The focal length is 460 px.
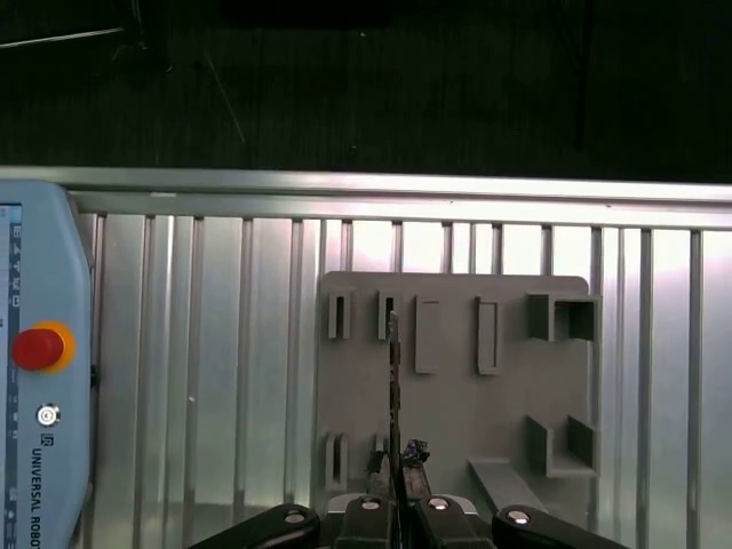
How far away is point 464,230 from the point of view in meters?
0.36

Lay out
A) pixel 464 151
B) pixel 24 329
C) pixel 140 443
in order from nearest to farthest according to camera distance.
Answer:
pixel 24 329 < pixel 140 443 < pixel 464 151

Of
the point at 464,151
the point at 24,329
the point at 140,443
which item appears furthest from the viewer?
the point at 464,151

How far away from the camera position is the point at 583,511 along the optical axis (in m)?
0.35

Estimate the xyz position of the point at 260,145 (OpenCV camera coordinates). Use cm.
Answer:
(-25.7, -33.2, 111.5)

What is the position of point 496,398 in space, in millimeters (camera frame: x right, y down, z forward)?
(102, 91, 348)

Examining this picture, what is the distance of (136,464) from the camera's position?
0.35 meters

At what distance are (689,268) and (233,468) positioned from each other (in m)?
0.39

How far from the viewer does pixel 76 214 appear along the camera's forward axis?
34.3 centimetres

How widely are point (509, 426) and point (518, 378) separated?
0.04 metres

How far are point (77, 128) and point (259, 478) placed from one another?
1.14 m

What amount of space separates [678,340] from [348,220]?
0.28 metres

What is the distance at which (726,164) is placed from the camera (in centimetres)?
110.6

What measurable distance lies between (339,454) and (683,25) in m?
1.38

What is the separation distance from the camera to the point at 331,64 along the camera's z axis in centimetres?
112.4

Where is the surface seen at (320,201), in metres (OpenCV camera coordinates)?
(-0.034, -0.062, 0.359)

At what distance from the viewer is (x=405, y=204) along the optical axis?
1.177 ft

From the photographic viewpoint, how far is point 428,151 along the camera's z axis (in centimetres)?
111.0

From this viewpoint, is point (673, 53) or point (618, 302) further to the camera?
point (673, 53)

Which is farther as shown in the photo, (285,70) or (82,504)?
(285,70)

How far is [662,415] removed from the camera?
352 millimetres

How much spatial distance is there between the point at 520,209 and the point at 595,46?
103.8 cm
